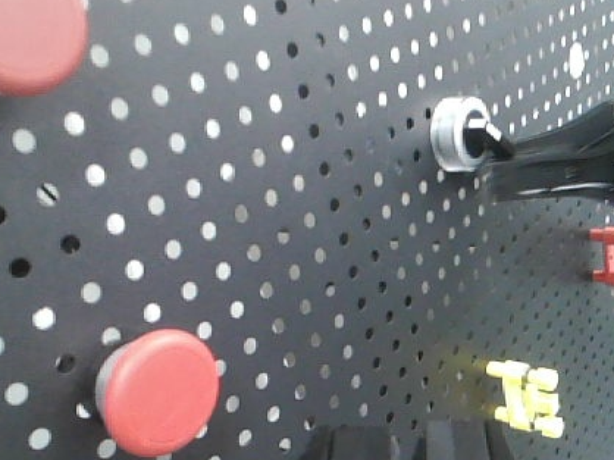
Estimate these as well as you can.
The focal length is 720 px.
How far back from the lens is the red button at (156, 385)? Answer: I'd estimate 229mm.
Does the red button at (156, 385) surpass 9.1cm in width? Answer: no
